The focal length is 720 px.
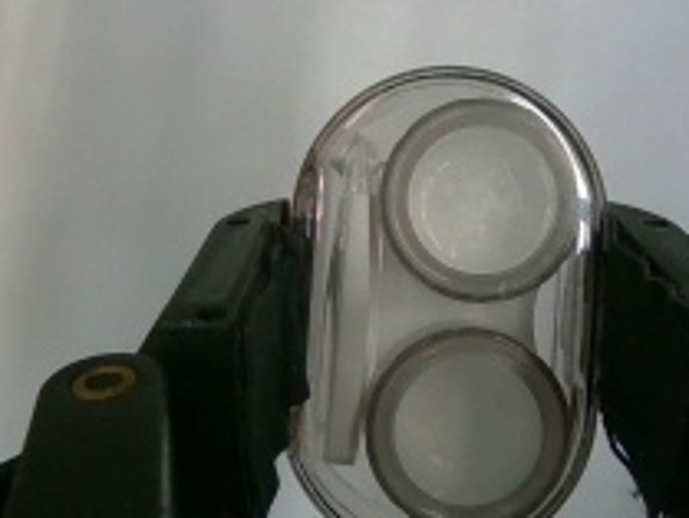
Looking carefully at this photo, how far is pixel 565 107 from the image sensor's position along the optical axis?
0.279m

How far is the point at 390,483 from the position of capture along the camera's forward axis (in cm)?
8.3

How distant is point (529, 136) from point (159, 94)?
224 millimetres

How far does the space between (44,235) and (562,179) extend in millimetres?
240

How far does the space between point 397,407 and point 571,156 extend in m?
0.036

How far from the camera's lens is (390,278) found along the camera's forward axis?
8.4 cm

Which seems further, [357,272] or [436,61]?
[436,61]

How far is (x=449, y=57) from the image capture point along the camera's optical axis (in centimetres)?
28.1

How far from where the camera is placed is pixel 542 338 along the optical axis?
8.4 cm

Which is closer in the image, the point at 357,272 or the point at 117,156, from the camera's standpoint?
the point at 357,272

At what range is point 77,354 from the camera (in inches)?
10.83

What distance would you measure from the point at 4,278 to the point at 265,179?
0.106 metres

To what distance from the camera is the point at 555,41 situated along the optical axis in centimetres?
28.1

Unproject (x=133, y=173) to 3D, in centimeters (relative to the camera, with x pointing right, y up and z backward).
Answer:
(-8.2, 3.3, -28.0)

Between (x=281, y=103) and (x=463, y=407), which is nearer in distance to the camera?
(x=463, y=407)

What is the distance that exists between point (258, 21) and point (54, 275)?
0.127 meters

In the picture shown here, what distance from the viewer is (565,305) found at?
8.4 centimetres

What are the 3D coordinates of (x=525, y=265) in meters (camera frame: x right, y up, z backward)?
(0.021, -0.001, -0.083)

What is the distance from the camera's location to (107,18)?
285mm

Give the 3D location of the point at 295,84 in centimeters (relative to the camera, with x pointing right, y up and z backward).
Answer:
(-1.9, 6.9, -28.1)

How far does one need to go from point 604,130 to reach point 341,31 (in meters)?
0.112
